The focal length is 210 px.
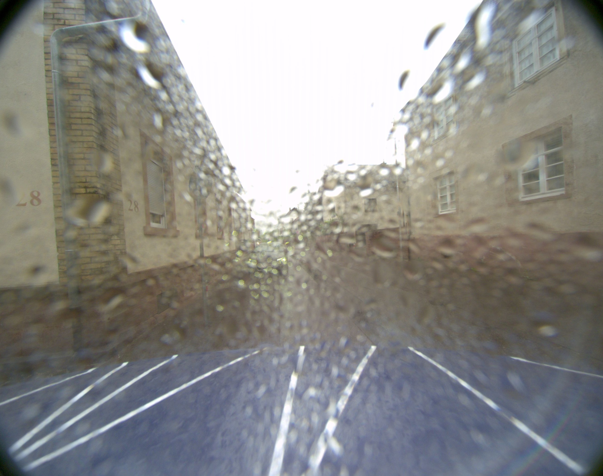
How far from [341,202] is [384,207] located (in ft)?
14.1

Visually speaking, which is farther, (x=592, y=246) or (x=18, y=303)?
(x=592, y=246)

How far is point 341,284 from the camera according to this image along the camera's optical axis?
729 centimetres

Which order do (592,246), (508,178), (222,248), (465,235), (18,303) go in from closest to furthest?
(18,303)
(592,246)
(508,178)
(465,235)
(222,248)

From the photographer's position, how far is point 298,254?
818 inches

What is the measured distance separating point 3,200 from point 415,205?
37.8 ft

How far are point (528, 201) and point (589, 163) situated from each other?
1.37 meters

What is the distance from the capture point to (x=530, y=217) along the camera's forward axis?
17.3 feet

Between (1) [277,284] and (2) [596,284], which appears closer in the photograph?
(2) [596,284]

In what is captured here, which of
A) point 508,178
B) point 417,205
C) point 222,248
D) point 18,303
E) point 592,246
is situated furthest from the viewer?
point 222,248

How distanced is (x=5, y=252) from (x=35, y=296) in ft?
2.25

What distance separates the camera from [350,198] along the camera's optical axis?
68.0 ft

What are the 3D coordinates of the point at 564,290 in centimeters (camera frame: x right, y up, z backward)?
(583, -112, -471)

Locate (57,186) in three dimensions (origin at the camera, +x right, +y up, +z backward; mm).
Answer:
(-3154, 691, -2719)

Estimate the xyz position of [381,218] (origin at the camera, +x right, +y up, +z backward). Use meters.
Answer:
(7.96, 2.23, -21.27)

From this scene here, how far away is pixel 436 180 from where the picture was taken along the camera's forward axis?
831 centimetres

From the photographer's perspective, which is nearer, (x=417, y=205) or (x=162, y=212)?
(x=162, y=212)

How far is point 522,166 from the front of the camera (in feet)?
18.1

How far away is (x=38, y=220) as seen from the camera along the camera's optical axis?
2806 millimetres

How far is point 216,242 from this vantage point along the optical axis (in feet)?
30.8

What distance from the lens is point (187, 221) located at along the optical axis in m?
6.35

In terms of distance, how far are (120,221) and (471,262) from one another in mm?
9296

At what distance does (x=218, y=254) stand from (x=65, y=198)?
22.8 ft
